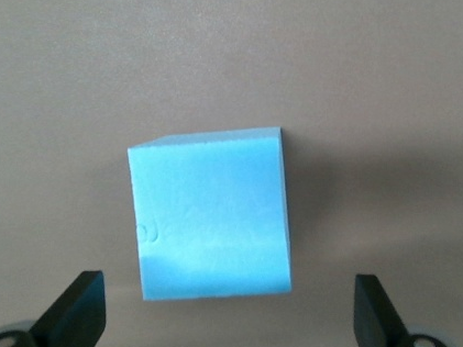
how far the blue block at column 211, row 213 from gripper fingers 0.029 m
